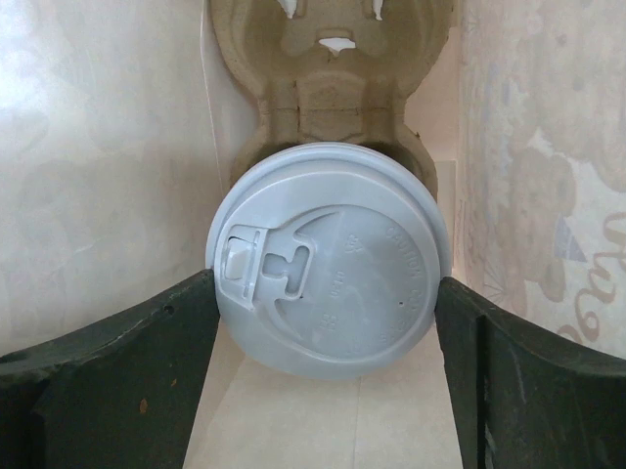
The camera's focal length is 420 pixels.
**Question:** Can you tell how far the spot at (x=596, y=368) is from the camera (cm)? Leave out the unit.
**Answer:** 6.2

**Question:** How much distance separates the camera from the spot at (x=433, y=297) (cm)? Leave out the unit.
**Answer:** 13.9

**Question:** How far into the scene is the spot at (x=320, y=166), counting from the camera (cm)? Leave out the unit.
**Answer:** 13.4

**Question:** Depth reading at the spot at (x=523, y=427) (cm)? Leave out the unit.
**Answer:** 7.2

